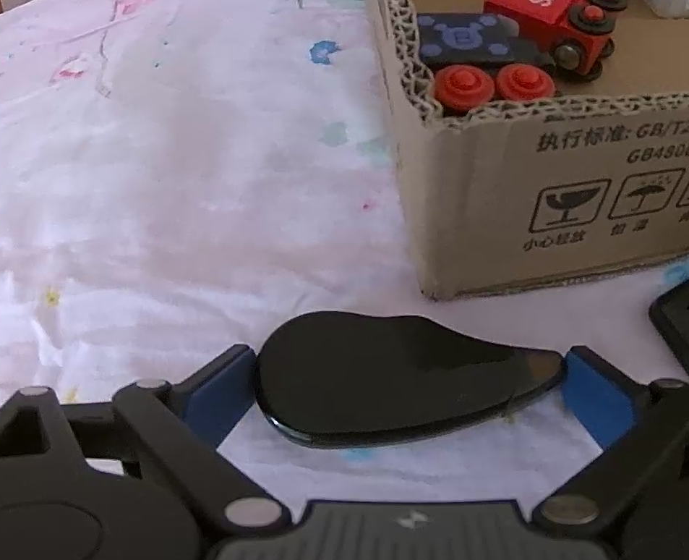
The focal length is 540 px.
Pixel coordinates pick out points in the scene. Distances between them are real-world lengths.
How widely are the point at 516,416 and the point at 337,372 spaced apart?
0.172ft

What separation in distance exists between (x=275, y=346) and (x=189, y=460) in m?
0.075

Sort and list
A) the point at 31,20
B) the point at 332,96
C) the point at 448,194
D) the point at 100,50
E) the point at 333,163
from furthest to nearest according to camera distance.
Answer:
the point at 31,20 → the point at 100,50 → the point at 332,96 → the point at 333,163 → the point at 448,194

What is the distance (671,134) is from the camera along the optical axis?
10.9 cm

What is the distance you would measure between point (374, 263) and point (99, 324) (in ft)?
0.318

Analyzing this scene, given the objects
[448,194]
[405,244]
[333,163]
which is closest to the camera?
[448,194]

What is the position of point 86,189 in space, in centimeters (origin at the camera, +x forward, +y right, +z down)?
(20.4, -10.8, -3.5)

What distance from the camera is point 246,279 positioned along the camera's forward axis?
177 millimetres

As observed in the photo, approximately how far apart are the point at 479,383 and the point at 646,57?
0.172m

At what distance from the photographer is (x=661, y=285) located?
0.161 meters

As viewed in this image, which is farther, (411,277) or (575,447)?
(411,277)

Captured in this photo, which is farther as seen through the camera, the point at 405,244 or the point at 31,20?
the point at 31,20

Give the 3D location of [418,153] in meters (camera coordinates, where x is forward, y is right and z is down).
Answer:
(0.119, 0.016, -0.029)

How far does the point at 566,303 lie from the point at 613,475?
106mm

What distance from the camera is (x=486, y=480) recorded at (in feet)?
0.455

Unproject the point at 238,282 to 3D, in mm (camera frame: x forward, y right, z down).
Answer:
(177, -35, 1)

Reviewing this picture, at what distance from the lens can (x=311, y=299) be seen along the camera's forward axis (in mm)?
172

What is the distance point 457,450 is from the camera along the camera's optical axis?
0.143m

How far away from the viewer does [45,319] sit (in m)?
0.174

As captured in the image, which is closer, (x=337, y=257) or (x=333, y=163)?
(x=337, y=257)

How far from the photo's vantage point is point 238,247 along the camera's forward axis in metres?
0.184

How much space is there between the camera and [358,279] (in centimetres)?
17.5

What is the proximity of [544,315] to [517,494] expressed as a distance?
5.8 centimetres
